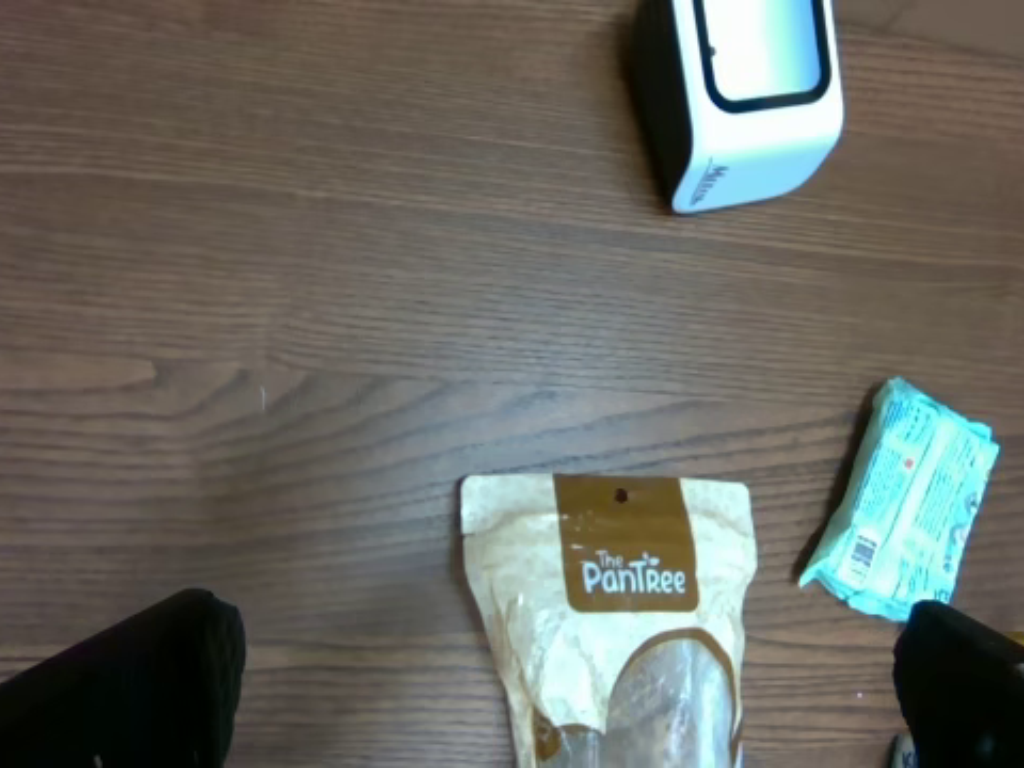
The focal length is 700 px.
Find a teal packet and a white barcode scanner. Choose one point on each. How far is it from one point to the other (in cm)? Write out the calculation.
Teal packet: at (890, 551), depth: about 35.9 cm
White barcode scanner: at (734, 65), depth: about 33.2 cm
Offset across the image: about 25.6 cm
Depth offset = 35.9 - 33.2 = 2.7 cm
Distance = sqrt(offset across the image^2 + depth offset^2) = sqrt(25.6^2 + 2.7^2) = 25.7 cm
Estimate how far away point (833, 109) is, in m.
0.35
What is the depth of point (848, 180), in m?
0.42
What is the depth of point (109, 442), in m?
0.30
